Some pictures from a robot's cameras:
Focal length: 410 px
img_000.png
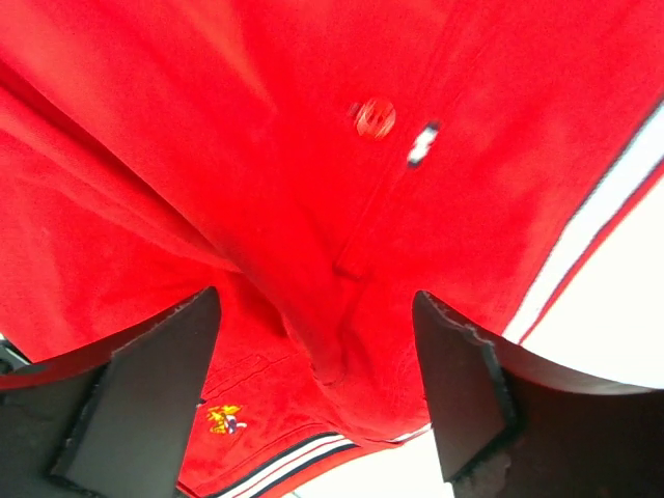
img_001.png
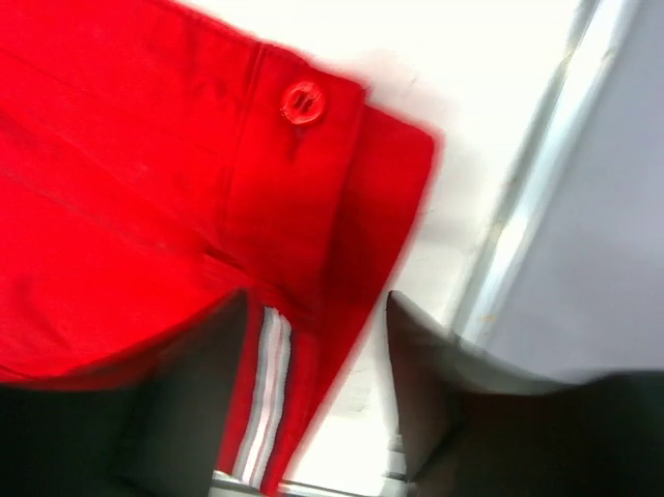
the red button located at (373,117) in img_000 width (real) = 17 millimetres
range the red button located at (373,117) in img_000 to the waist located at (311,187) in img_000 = 38 millimetres
